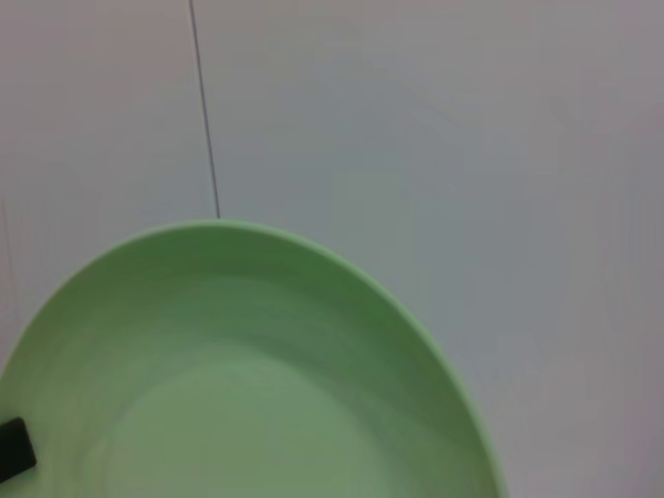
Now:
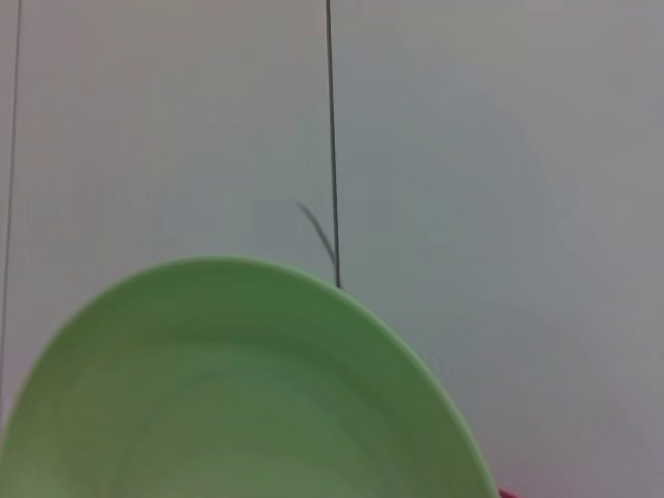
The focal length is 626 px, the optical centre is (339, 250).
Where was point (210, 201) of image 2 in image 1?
out of view
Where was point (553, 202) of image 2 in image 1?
out of view
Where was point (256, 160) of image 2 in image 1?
out of view
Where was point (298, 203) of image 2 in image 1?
out of view
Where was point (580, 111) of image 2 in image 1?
out of view
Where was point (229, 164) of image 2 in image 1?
out of view
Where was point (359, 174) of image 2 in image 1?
out of view
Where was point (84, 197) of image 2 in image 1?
out of view
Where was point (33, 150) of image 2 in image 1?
out of view
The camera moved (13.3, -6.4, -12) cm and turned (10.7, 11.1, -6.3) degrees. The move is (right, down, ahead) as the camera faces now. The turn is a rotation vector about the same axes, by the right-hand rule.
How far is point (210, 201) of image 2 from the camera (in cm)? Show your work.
In image 1: out of view, so can't triangulate
Depth: about 54.3 cm
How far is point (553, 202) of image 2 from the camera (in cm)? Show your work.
In image 1: out of view, so can't triangulate
Depth: about 43.6 cm
